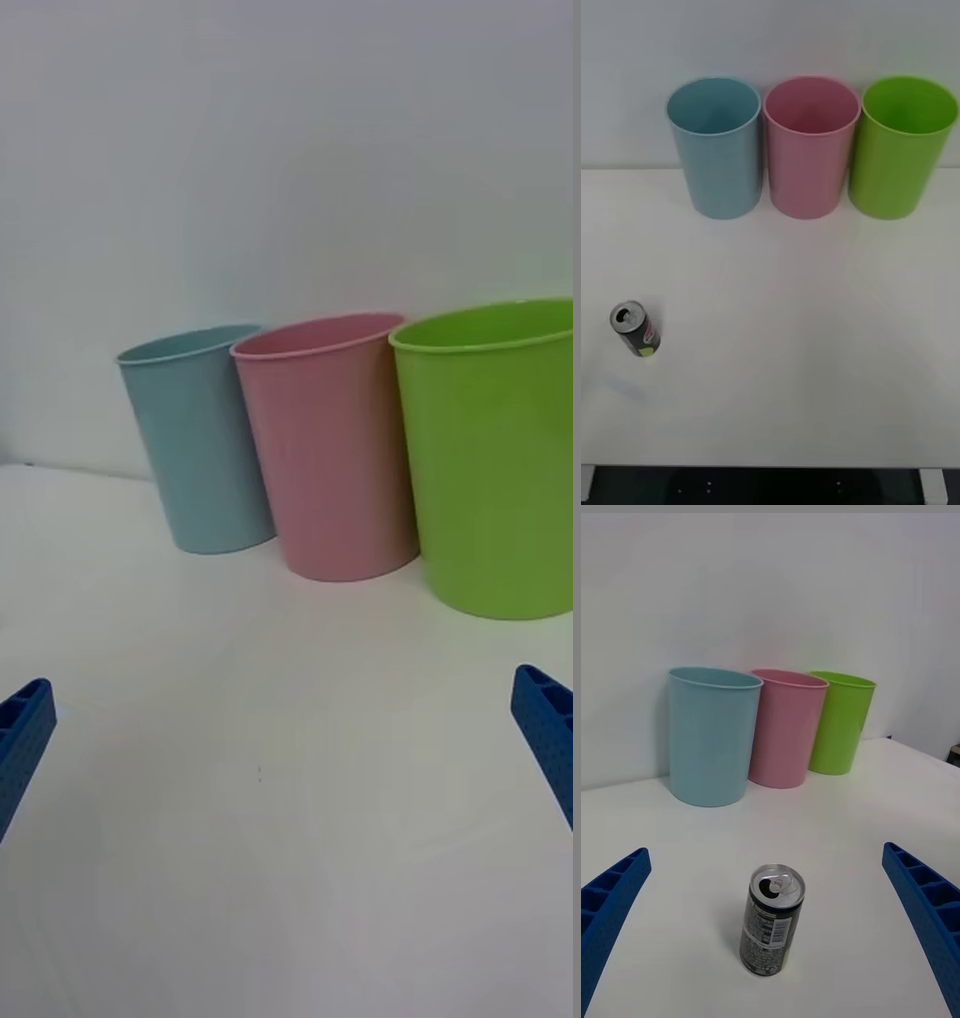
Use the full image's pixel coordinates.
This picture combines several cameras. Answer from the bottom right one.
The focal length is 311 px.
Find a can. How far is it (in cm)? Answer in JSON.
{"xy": [771, 922], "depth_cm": 27.4}
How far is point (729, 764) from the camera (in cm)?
54.8
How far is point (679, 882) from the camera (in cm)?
40.7
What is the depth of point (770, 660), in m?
0.685
